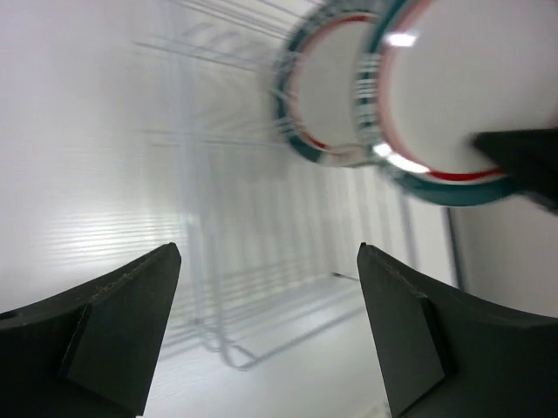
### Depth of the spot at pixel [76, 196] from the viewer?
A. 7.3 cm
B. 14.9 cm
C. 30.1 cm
C. 30.1 cm

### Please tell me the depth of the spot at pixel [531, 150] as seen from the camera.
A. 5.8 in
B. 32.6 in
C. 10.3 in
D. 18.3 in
C. 10.3 in

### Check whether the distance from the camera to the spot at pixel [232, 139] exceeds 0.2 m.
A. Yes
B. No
A. Yes

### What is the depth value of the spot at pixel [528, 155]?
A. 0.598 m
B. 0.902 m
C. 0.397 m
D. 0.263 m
D. 0.263 m

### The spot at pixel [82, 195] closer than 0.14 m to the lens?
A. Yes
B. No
B. No

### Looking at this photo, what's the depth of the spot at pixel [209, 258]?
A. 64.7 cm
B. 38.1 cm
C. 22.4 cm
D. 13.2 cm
B. 38.1 cm

